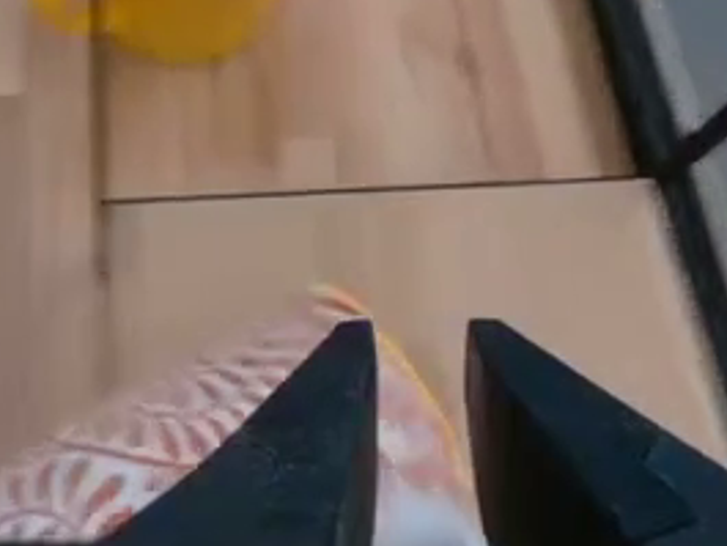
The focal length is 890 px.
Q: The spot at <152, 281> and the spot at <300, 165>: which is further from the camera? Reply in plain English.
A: The spot at <300, 165> is more distant.
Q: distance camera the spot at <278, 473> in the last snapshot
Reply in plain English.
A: The camera is 6.8 centimetres from the spot at <278, 473> in the last snapshot.
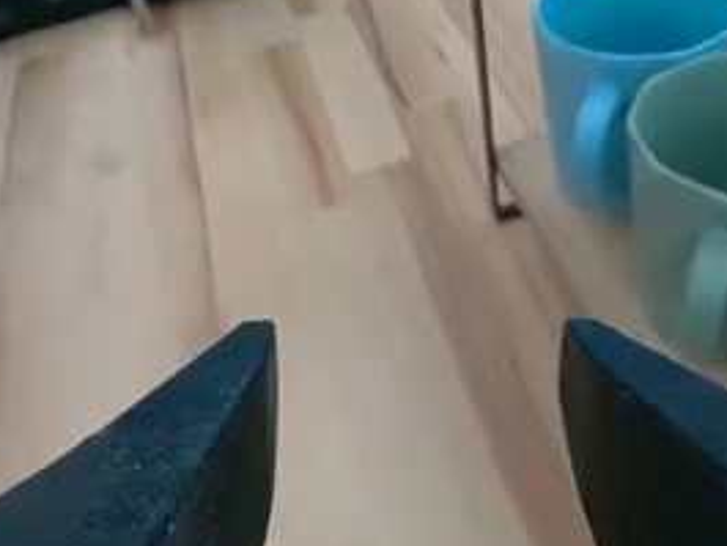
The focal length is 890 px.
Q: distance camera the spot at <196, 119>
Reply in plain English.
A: Depth: 62.0 centimetres.
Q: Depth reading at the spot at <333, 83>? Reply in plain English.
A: Somewhere near 62.4 centimetres.
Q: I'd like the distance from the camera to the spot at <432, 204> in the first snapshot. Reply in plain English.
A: Approximately 30.9 centimetres.
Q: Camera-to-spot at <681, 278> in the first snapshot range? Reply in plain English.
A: Close to 32.9 centimetres.
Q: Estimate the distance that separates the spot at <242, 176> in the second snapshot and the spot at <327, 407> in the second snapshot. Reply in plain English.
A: They're about 19.3 centimetres apart.
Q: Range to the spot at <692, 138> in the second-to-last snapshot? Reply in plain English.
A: Looks like 30.9 centimetres.
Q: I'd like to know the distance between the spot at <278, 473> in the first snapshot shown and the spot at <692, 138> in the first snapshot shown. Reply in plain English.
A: Straight line: 27.7 centimetres.
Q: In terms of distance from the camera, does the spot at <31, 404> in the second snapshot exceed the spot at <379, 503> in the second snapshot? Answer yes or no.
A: Yes.
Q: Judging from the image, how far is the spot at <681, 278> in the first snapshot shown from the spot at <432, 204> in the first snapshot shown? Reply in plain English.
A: Somewhere around 9.9 centimetres.
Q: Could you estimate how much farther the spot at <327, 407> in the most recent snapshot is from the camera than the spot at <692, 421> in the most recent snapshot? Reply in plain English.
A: Roughly 35.6 centimetres farther from the camera.
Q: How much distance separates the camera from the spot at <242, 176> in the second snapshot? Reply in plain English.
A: 56.8 centimetres from the camera.
